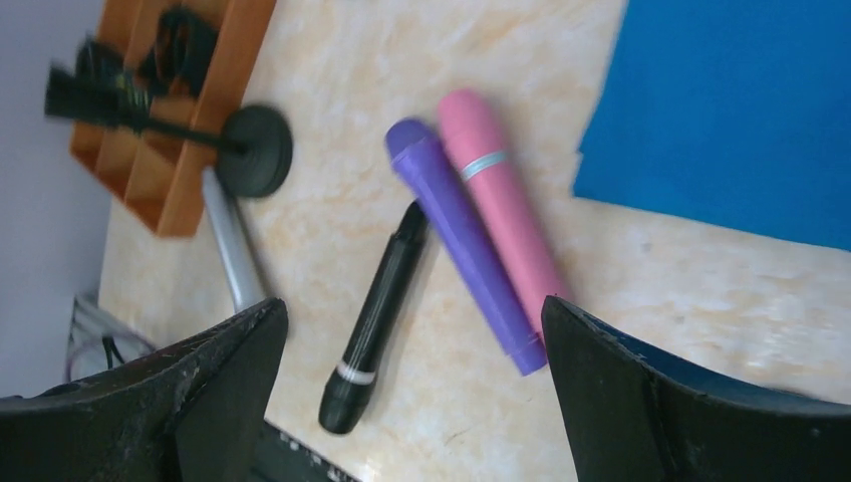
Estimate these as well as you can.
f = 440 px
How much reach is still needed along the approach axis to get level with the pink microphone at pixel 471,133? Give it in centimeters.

20.4 cm

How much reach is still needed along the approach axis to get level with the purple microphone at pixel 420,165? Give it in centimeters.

20.1 cm

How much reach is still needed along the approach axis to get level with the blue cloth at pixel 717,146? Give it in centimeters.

15.0 cm

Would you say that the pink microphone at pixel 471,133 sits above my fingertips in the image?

yes

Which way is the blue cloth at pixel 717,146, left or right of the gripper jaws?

right

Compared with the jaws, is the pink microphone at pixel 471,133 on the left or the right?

right

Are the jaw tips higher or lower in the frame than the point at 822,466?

higher

